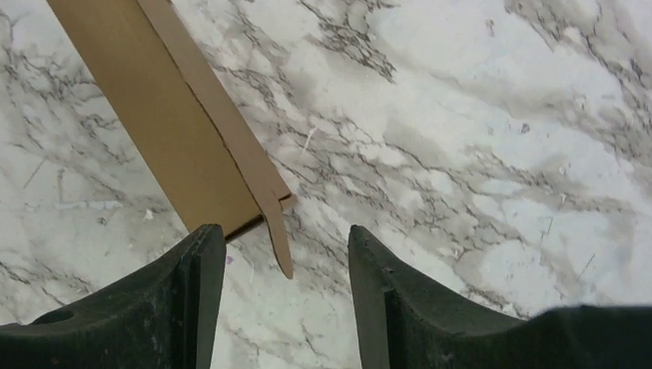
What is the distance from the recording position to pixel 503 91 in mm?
327

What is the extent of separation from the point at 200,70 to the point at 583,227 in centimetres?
29.5

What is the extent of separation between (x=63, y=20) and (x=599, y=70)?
0.36m

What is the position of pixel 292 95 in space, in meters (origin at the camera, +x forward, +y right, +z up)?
(0.325, -0.026, 0.067)

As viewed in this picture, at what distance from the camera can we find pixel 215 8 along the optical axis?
324 mm

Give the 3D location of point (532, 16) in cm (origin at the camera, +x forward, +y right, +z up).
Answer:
(32.8, 15.3, 12.5)

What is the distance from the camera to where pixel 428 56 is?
0.33 meters

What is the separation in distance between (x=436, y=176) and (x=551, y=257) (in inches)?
4.08

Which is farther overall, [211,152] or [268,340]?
[268,340]

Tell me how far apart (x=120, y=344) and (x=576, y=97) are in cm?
35.3

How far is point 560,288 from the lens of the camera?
0.33 metres

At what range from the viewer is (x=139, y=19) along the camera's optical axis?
0.23 m

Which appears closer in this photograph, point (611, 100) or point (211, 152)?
point (211, 152)

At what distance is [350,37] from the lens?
325mm

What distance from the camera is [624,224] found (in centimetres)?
32.9

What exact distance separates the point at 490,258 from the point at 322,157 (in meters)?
0.15

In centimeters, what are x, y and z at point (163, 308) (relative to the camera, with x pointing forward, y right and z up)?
(8.2, -3.2, -2.4)

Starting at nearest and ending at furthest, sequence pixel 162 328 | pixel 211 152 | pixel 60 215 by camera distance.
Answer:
1. pixel 162 328
2. pixel 211 152
3. pixel 60 215

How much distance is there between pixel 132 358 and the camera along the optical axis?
0.07 metres

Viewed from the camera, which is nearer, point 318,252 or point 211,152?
point 211,152

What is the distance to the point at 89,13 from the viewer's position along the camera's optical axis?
0.750 feet

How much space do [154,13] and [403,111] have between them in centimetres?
18.3

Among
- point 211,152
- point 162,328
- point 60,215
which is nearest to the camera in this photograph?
point 162,328
